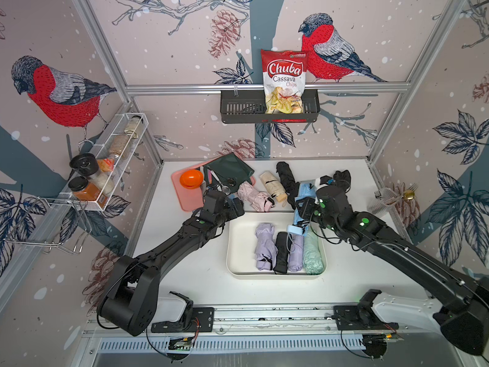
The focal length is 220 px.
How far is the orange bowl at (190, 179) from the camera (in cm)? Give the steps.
Real span: about 10.8 cm
Edge pixels: (179, 179), (202, 179)
Span in pixels = 202 - 179 = 23 px
Depth = focal length * real span / span in pixels = 220 * 10.8 / 23 = 103.3 cm
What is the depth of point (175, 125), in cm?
111.7
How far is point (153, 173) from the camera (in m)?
1.231
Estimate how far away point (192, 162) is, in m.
1.239
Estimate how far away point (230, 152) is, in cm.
125.2
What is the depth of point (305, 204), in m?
0.666
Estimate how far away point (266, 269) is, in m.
0.839
